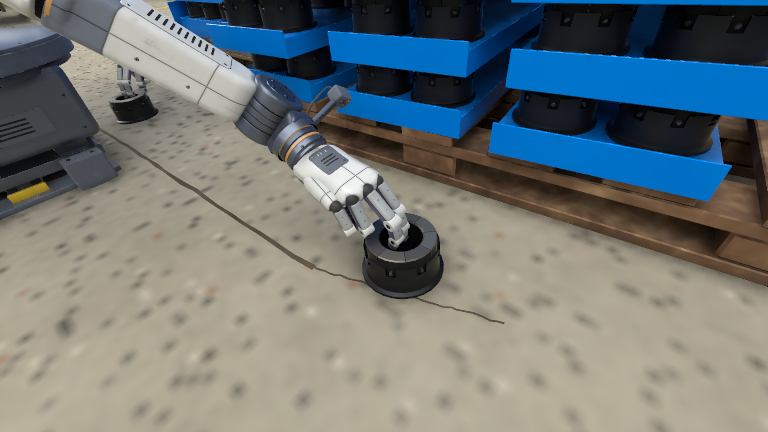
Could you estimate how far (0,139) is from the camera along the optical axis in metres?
0.611

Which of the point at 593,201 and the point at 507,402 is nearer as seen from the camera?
the point at 507,402

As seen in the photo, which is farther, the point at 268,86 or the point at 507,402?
the point at 268,86

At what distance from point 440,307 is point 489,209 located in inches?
8.39

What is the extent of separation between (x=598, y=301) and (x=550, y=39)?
323 mm

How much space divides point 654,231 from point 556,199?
0.429 feet

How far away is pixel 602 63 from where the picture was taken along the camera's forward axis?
14.46 inches

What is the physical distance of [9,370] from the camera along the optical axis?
391 millimetres

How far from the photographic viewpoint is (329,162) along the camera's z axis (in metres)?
0.407

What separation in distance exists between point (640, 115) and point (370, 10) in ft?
1.334

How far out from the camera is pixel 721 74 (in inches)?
12.65

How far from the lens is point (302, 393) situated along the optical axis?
34.7cm

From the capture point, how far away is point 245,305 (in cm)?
43.9

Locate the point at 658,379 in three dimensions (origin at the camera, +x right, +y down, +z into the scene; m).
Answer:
(0.273, 0.163, 0.333)

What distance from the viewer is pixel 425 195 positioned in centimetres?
59.6

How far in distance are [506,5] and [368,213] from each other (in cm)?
54.0

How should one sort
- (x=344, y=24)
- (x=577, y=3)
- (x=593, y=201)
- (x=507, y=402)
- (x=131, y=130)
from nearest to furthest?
(x=507, y=402)
(x=577, y=3)
(x=593, y=201)
(x=344, y=24)
(x=131, y=130)

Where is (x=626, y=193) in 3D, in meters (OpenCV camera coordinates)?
(0.318, -0.030, 0.439)

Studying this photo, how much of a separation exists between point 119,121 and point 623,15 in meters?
1.185

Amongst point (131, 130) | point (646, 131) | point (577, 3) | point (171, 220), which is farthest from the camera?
point (131, 130)

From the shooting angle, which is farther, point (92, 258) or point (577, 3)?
point (92, 258)

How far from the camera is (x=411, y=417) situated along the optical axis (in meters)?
0.323

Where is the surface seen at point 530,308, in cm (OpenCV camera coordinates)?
(17.7, 11.2, 40.5)
